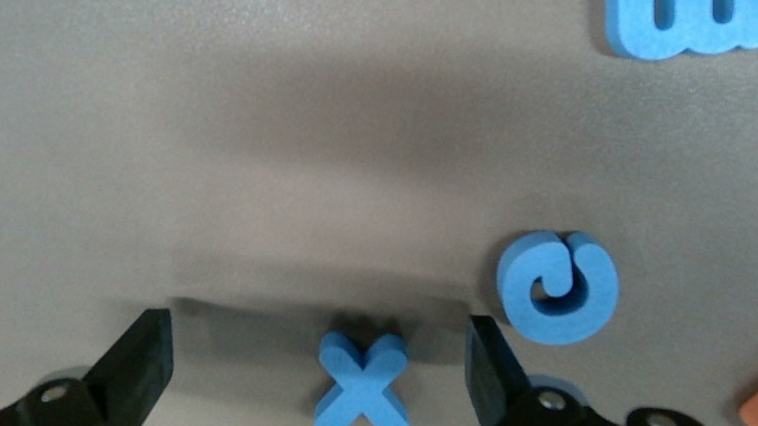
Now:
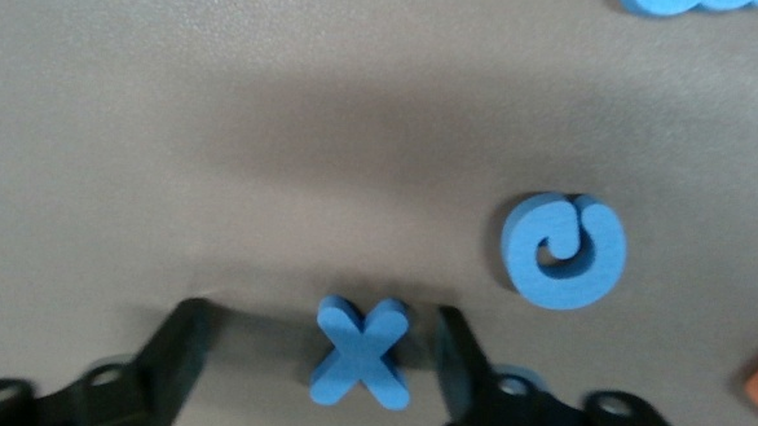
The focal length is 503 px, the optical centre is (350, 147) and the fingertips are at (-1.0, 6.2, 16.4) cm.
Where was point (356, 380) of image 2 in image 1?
[358, 413]
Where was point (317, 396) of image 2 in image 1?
out of view
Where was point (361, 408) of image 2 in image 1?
out of view
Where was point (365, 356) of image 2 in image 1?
[366, 391]
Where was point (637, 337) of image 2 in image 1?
[632, 367]
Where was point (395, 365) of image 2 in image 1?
[396, 399]
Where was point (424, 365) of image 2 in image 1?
[424, 399]
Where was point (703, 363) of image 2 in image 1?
[697, 389]
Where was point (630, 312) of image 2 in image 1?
[625, 344]
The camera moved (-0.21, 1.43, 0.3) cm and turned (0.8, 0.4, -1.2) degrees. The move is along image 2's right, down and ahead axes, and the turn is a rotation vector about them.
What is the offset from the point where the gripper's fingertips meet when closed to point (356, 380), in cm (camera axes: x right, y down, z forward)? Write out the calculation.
Match in image 1: (358, 413)
Lens distortion: small
Without the rotation = (358, 413) rotated by (-0.8, -0.4, 1.2) degrees = (349, 422)
Parallax in y = 422 − 380 = 42 px
Pixels from centre = 422 − 147 = 275 px
Depth = (focal length × move down − pixels from centre × move ahead) ÷ parallax = (503 × 1.43 − 275 × 0.3) ÷ 42 = (719.29 − 82.5) ÷ 42 = 636.79 ÷ 42 = 15.2 cm
Right of the camera = (x − centre x) × depth ÷ focal length = (356 − 350) × 15.2 ÷ 503 = 0.2 cm
Down from the camera = (y − centre y) × depth ÷ focal length = (380 − 147) × 15.2 ÷ 503 = 7.0 cm
Offset = (right, down, depth) − fingertips = (0.2, 7.0, 15.2) − (-1.0, 6.2, 16.4) = (1.2, 0.8, -1.2) cm
Between the fingers? yes
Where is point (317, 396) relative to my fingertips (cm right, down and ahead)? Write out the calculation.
Match in image 1: out of view, so can't triangulate
Estimated depth ≈ 14.7 cm
Right of the camera = (x − centre x) × depth ÷ focal length = (317 − 350) × 14.7 ÷ 503 = -1.0 cm
Down from the camera = (y − centre y) × depth ÷ focal length = (396 − 147) × 14.7 ÷ 503 = 7.3 cm
Offset = (right, down, depth) − fingertips = (-1.0, 7.3, 14.7) − (-1.0, 6.2, 16.4) = (0.0, 1.1, -1.7) cm
Between the fingers? yes
